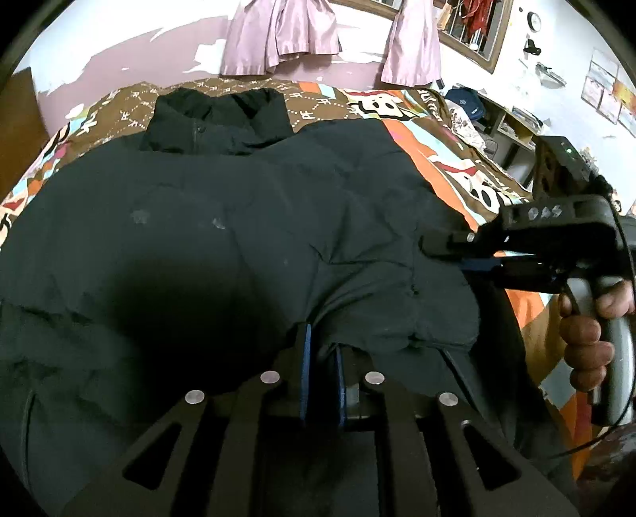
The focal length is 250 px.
Question: Compute the depth of the large black padded jacket at pixel x=223, y=222 in camera coordinates. (Unit: millimeters)
Answer: 152 millimeters

Question: Hey, which is nearer the camera, the surface at x=322, y=306 or the surface at x=452, y=119?
Answer: The surface at x=322, y=306

Question: Tell me the distance from the viewpoint to the surface at x=212, y=103. (Unit: millimeters)
Answer: 308 millimeters

Question: Range to the surface at x=201, y=230, in millimeters?
Answer: 142 millimeters

Question: Is the surface at x=289, y=67 more remote from the camera than the surface at x=378, y=143? (yes/no)
Answer: Yes

